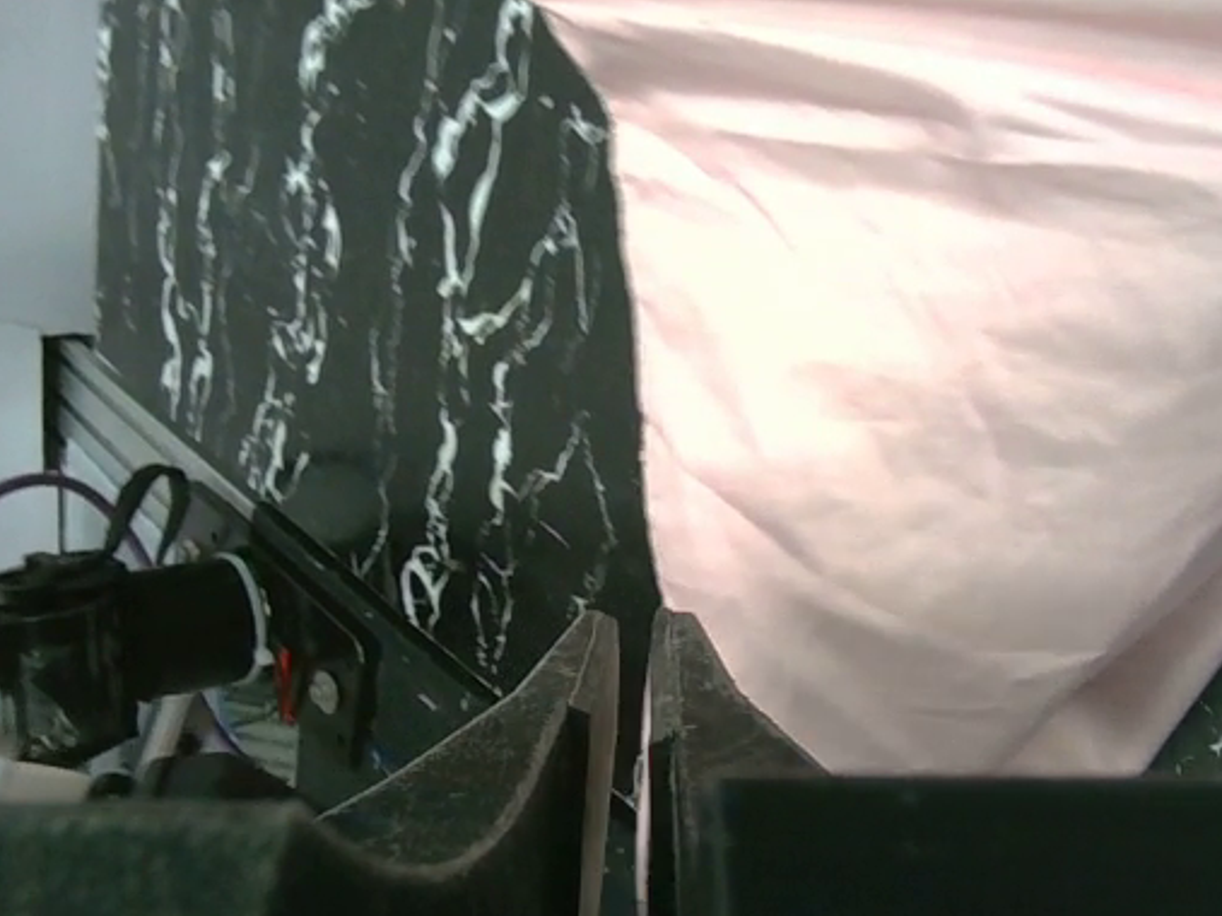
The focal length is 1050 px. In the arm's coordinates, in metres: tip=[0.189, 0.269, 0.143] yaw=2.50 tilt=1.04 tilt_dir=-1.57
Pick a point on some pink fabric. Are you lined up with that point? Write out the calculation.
Pink fabric: at (1105, 198)
Where the gripper would land if lowered straight down: (731, 610)
Offset right in the picture: about 0.051 m
Offset up in the picture: about 0.059 m
Picture right, in the arm's axes = (cos(yaw), sin(yaw)) = (cos(2.50), sin(2.50)) = (-0.801, 0.598)
Picture up, in the arm's axes = (-sin(yaw), cos(yaw)) = (-0.598, -0.801)
Move = offset right * picture right + offset up * picture up = 0.051 * (-0.801, 0.598) + 0.059 * (-0.598, -0.801) = (-0.076, -0.017) m
Goal = tip + move = (0.189, 0.269) + (-0.076, -0.017) = (0.113, 0.252) m
Length of the move = sqrt((-0.076)^2 + (-0.017)^2) = 0.078 m
Lined up (within 0.02 m)? 0.078 >= 0.02, so no
